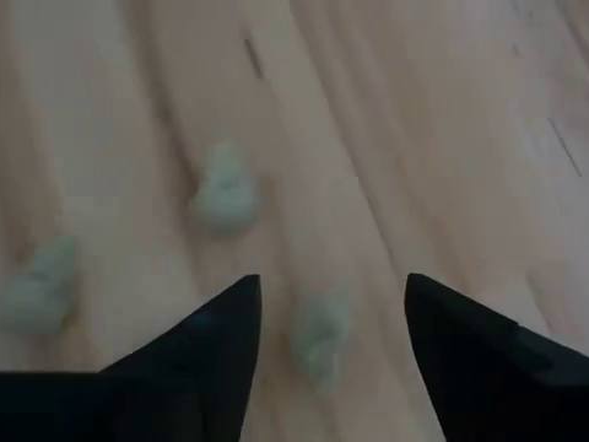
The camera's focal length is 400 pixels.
pixel <263, 393> depth estimate:
14.1 cm
the wooden table at <486, 146> camera depth:
16.1 cm
lens-to-pixel <314, 225> distance:
15.3 cm
